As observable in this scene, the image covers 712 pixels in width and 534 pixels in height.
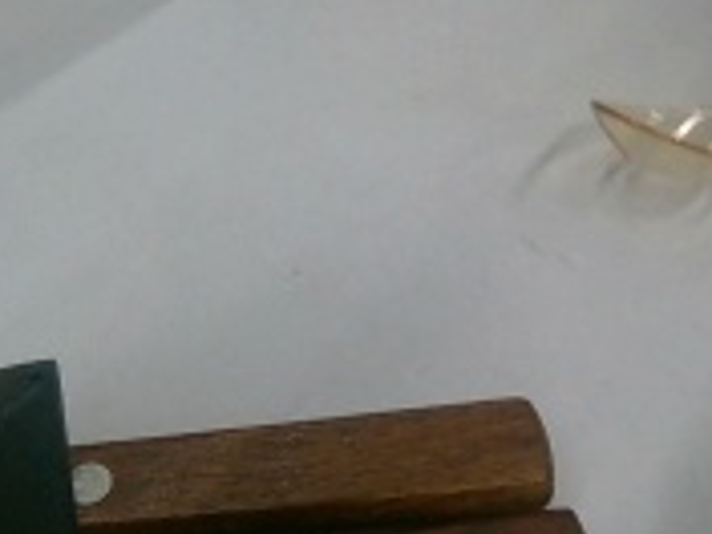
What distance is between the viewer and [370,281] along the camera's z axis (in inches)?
5.94

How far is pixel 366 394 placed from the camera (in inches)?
5.39

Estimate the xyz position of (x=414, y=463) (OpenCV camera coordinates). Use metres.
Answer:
(0.008, 0.026, 0.116)

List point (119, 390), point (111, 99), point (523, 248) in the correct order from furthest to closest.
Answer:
point (111, 99)
point (523, 248)
point (119, 390)

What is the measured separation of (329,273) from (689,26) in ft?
0.360

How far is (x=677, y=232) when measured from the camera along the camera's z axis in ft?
0.527

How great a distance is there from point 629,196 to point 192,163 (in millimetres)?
82

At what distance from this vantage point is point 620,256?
156mm

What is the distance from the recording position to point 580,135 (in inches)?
6.94

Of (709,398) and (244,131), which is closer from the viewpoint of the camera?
(709,398)

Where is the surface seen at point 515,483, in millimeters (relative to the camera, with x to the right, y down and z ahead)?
(21, 29, 114)

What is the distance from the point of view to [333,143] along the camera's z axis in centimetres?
17.2

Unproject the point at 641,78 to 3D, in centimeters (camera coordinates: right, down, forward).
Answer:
(6.1, -4.0, 18.8)

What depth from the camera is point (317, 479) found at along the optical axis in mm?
115

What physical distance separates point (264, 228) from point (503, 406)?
5.8 centimetres

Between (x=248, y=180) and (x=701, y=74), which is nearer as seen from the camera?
(x=248, y=180)

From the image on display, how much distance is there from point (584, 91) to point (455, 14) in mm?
35

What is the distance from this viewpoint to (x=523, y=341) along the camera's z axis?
0.144 meters

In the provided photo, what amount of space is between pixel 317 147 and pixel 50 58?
0.191 feet

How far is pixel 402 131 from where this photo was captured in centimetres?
17.5

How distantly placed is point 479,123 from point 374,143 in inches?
0.87

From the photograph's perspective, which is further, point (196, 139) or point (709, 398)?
point (196, 139)

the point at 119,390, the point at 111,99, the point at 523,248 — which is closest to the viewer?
the point at 119,390
